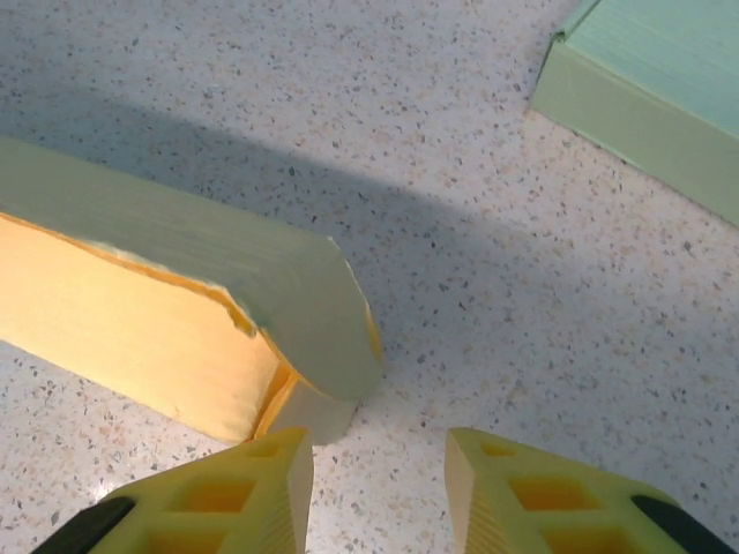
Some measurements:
i need the depth for the pale green box at (640, 75)
[cm] 18cm
Relative to the hand, does the pale green box at (640, 75) fall on the left or right? Right
To aim the TCP right at the pale green box at (640, 75), is that up or down in the image? Up
